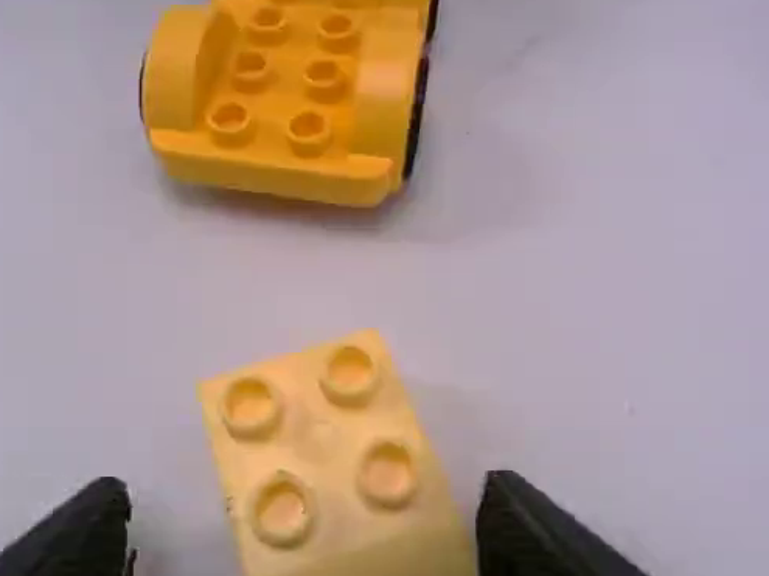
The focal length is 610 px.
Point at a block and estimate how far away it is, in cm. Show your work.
Position in the image: (351, 533)
Edge pixels: (235, 535), (444, 480)
Apparent size = √((444 − 235)² + (535 − 480)²) = 216 px
Physical size ≈ 3.0 cm
Depth = focal length × physical size ÷ apparent size = 610 × 3.0 ÷ 216 = 8.5 cm
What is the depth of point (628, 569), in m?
0.06
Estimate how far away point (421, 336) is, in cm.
12.5
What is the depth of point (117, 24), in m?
0.18
